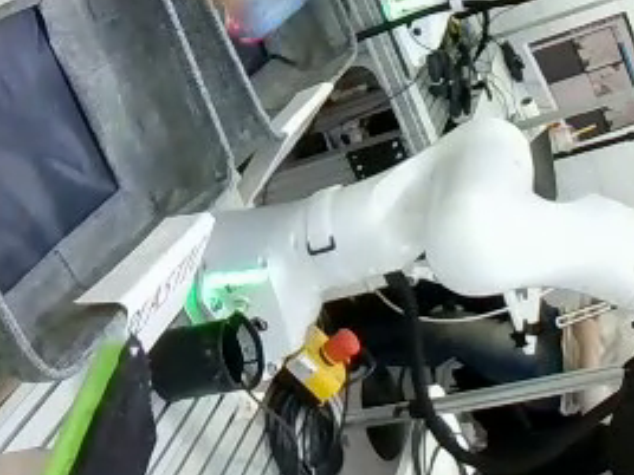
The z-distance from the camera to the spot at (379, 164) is 215 centimetres.
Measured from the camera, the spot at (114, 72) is 66 centimetres away.
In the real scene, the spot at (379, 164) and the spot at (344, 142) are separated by 20 centimetres, point to point.
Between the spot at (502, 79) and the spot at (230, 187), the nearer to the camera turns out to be the spot at (230, 187).
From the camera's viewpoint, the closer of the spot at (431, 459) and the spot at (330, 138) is the spot at (431, 459).
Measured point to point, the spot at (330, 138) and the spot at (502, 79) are 81 centimetres apart.
